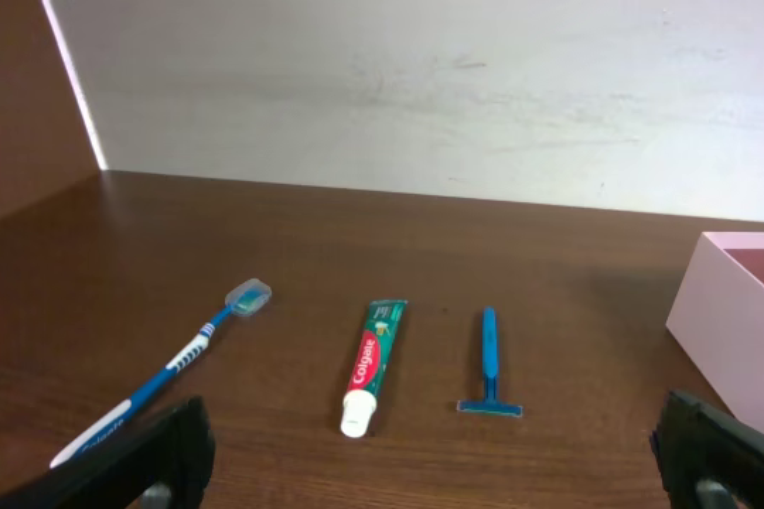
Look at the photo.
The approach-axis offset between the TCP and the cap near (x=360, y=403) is 15 cm.
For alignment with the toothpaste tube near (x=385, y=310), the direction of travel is left.
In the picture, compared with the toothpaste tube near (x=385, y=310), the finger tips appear lower.
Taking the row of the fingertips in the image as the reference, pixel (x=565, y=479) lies below it.
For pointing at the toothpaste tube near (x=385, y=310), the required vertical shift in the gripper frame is down.
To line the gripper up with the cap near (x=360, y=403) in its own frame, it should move 5 cm left and 14 cm down.
